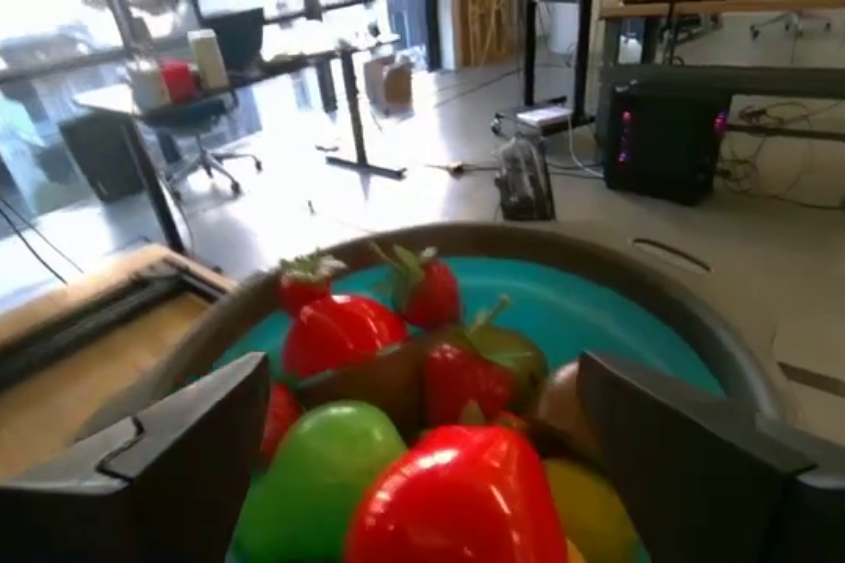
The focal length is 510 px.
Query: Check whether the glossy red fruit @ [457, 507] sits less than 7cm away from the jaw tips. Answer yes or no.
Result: yes
